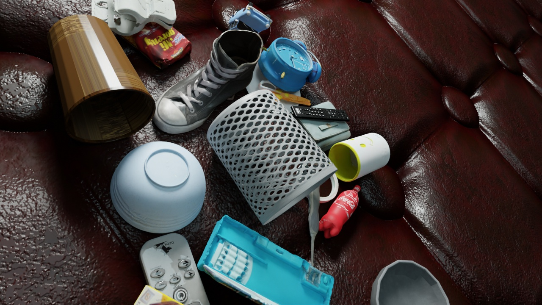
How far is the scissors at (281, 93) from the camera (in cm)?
83.5
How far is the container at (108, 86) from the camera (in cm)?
61.3
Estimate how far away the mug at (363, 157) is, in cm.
81.7
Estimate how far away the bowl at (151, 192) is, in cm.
60.1
